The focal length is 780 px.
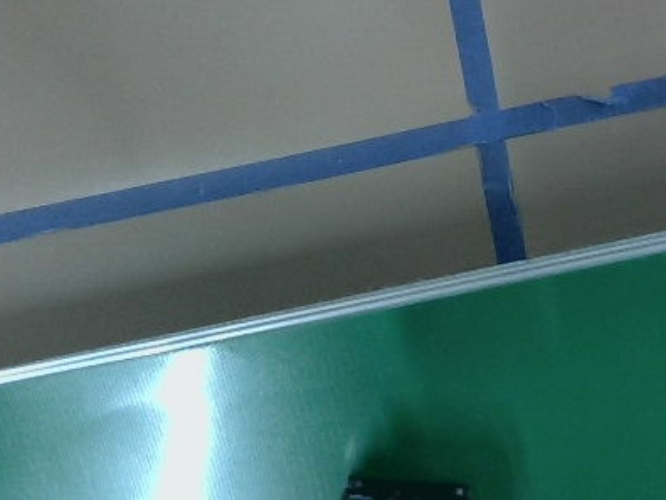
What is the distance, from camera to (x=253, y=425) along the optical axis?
0.707ft

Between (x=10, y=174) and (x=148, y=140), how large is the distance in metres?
0.05

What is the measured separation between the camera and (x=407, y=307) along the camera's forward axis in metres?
0.20

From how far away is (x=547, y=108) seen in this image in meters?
0.26

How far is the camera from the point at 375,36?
269mm

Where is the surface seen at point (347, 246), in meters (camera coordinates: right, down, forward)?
(0.005, -0.001, 0.278)

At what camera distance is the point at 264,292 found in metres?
0.28

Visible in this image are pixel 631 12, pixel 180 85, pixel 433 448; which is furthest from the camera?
pixel 180 85

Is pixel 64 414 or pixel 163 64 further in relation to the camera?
pixel 163 64

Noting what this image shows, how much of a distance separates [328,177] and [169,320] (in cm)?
7.9

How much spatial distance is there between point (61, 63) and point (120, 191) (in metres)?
0.05

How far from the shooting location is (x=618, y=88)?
0.843ft

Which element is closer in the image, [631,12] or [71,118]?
[631,12]

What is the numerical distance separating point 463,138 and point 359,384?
10.1cm

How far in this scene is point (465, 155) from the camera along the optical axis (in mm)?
268

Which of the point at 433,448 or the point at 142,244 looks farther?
the point at 142,244

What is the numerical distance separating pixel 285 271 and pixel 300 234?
0.047 feet

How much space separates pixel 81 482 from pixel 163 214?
100 millimetres

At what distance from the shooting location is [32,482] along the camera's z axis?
0.744 feet

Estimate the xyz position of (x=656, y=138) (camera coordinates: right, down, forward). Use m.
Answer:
(0.110, -0.038, 0.257)

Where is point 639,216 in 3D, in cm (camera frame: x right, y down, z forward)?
(10.5, -1.2, 26.0)

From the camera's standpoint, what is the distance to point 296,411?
21.3 centimetres

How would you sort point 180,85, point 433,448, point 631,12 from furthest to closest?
point 180,85, point 631,12, point 433,448
